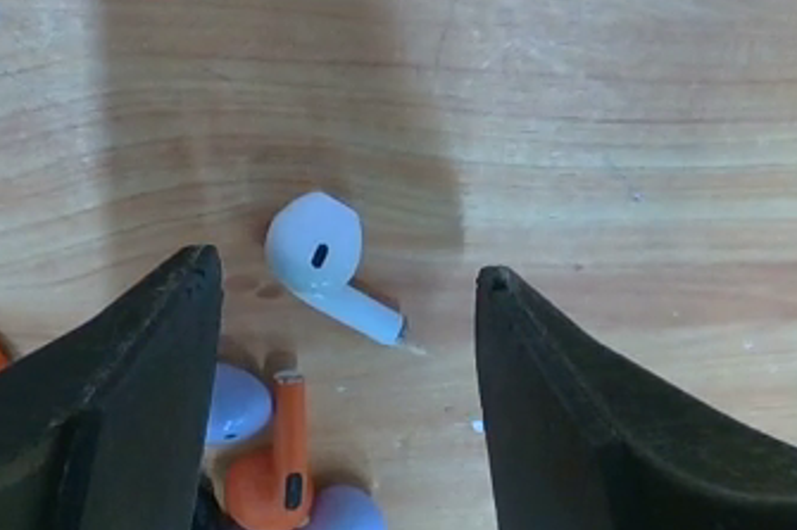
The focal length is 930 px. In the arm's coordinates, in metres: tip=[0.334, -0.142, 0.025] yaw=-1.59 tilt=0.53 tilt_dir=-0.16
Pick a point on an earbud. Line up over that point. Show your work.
Earbud: at (317, 231)
Where the gripper would land: (337, 258)
Offset right in the picture ≈ -0.003 m
Offset up in the picture ≈ 0.005 m
Picture right, in the arm's axes = (cos(yaw), sin(yaw)) = (cos(-1.59), sin(-1.59)) = (-0.019, -1.000)
Picture up, in the arm's axes = (-sin(yaw), cos(yaw)) = (1.000, -0.019)
Move = offset right * picture right + offset up * picture up = -0.003 * (-0.019, -1.000) + 0.005 * (1.000, -0.019) = (0.005, 0.003) m
New position = tip + move = (0.334, -0.142) + (0.005, 0.003) = (0.339, -0.139) m
Distance to move = sqrt(0.005^2 + 0.003^2) = 0.006 m
Lined up to begin with (within 0.02 m)? 0.006 < 0.02, so yes
